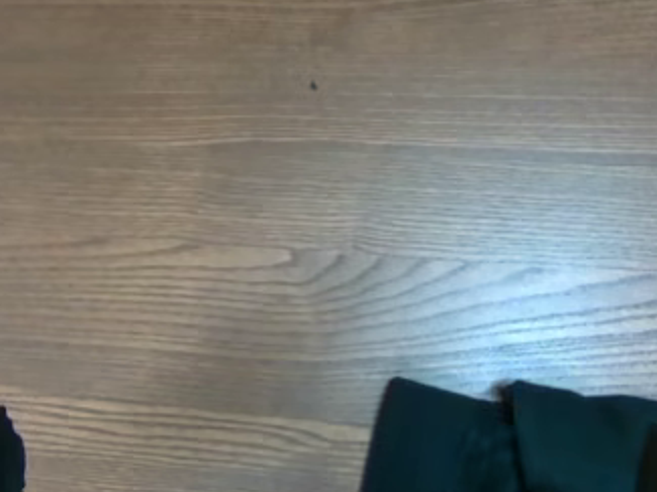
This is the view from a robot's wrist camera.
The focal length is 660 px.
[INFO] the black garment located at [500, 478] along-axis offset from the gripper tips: 9.5 inches
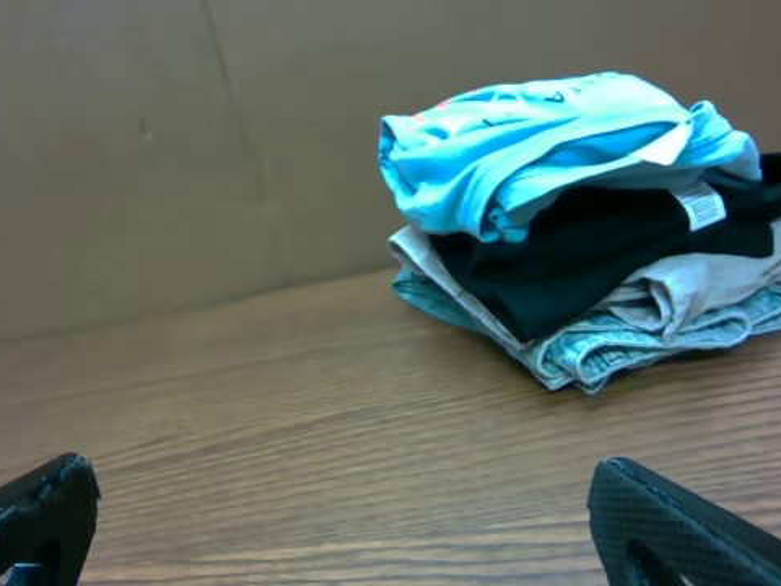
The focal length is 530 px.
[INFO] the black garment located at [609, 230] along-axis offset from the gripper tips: 9.7 inches
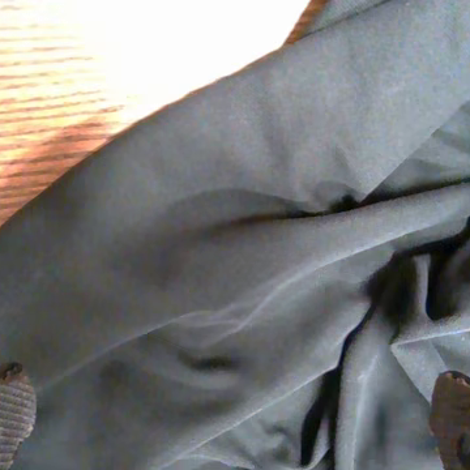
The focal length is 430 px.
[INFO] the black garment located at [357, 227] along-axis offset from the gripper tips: 3.7 inches
